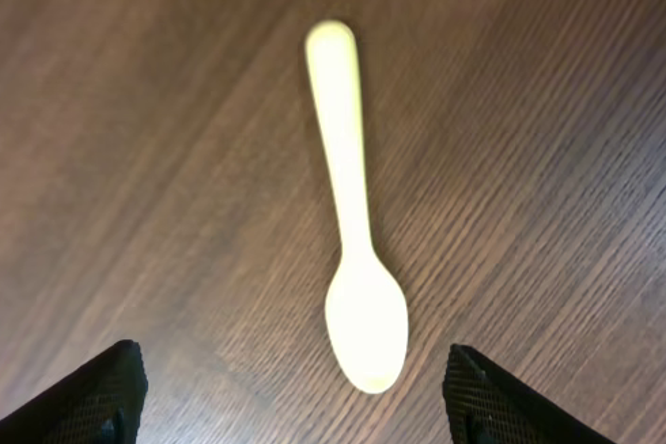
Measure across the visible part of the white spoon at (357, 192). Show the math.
Physical span ≈ 16.2 cm
Endpoints: (345, 25), (372, 393)
Apparent span = √((372 - 345)² + (393 - 25)²) = 369 px
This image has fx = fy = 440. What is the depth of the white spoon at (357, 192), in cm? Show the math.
Distance from the camera = focal length · physical span / apparent span = 440 · 16.2 / 369 = 19.3 cm
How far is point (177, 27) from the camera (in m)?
0.222
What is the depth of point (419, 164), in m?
0.194
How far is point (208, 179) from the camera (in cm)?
21.2
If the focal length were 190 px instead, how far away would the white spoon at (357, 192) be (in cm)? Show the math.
Distance from the camera = focal length · physical span / apparent span = 190 · 16.2 / 369 = 8.3 cm
